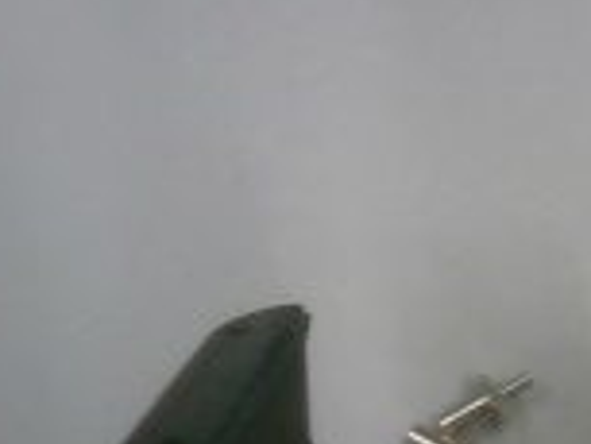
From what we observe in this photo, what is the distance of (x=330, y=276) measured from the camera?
148 mm

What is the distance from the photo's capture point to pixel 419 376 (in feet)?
0.46

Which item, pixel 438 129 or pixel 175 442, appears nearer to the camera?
pixel 175 442

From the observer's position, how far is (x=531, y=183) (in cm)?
14.6

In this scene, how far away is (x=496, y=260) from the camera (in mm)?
143

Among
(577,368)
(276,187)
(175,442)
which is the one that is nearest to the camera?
(175,442)

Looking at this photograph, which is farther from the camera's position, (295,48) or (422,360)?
(295,48)

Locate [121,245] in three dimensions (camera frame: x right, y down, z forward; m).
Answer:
(-0.030, 0.005, 0.156)

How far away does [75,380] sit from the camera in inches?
5.89

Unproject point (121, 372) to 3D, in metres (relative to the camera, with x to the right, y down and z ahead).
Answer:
(-0.029, 0.026, 0.149)

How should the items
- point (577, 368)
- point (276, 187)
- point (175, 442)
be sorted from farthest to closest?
point (276, 187), point (577, 368), point (175, 442)

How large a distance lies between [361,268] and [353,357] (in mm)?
16

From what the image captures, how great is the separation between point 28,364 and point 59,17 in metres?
0.07

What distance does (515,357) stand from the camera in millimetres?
137

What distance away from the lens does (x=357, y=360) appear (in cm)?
14.2

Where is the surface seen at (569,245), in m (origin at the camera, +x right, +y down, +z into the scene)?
(0.048, 0.004, 0.142)

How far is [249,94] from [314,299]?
0.04m

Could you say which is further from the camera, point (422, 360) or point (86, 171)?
point (86, 171)

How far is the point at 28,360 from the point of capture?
152 mm

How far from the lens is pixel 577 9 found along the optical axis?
0.511ft

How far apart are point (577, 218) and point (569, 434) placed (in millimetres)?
38

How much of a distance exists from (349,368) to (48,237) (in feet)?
0.19

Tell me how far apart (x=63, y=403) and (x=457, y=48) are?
9.4 cm
